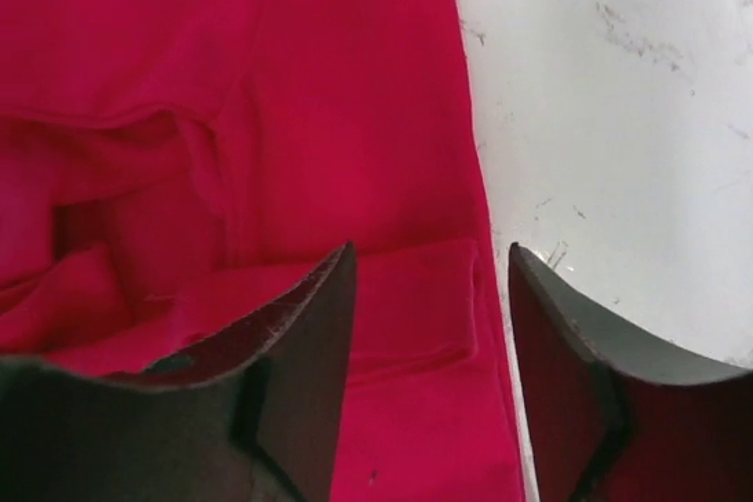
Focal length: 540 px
<question>Robot, how far forward along the gripper's pointing direction is the red cloth at pixel (235, 86) from your fingertips?</question>
<answer>3.0 in from the fingertips.</answer>
<question>In the left-right direction, how far is the red cloth at pixel (235, 86) from the fingers?</question>
<answer>2.9 in to the left or so.</answer>
